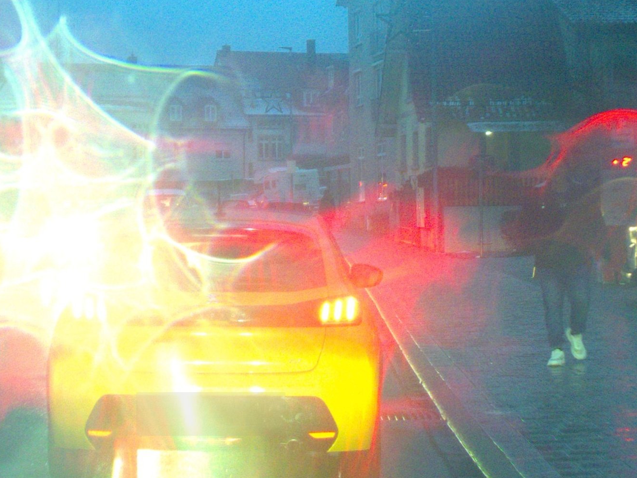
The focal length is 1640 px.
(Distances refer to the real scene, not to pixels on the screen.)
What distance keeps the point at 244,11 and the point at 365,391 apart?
6.14 ft

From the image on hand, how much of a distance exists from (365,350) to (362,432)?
385 mm

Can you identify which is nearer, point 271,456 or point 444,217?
point 271,456

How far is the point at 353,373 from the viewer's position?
25.6 ft

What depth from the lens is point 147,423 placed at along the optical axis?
25.0 feet

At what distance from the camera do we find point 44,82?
1892 inches

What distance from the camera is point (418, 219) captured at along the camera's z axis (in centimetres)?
4981

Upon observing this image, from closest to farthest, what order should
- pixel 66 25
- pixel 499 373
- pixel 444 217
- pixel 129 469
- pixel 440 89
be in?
1. pixel 129 469
2. pixel 499 373
3. pixel 444 217
4. pixel 66 25
5. pixel 440 89

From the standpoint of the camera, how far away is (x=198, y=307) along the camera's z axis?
7689mm

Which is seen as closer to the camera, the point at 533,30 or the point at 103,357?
the point at 103,357

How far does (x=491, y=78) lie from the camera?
177 feet

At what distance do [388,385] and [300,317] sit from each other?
539 millimetres

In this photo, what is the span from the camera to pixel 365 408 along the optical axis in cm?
774

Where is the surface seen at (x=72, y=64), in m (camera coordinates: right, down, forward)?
(-7.31, -5.17, 48.58)

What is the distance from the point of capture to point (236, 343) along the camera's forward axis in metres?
7.68

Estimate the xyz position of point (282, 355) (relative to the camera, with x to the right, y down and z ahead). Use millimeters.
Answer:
(-171, 545, 7722)

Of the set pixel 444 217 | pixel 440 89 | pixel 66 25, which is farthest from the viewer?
pixel 440 89

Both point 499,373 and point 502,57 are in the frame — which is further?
point 502,57

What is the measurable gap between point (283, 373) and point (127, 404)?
2.44 feet

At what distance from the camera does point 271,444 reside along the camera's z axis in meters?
7.63

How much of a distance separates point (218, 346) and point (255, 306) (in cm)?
27

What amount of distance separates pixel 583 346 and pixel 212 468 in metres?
7.36

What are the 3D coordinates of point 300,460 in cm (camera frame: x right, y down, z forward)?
(-8, 103, 770)
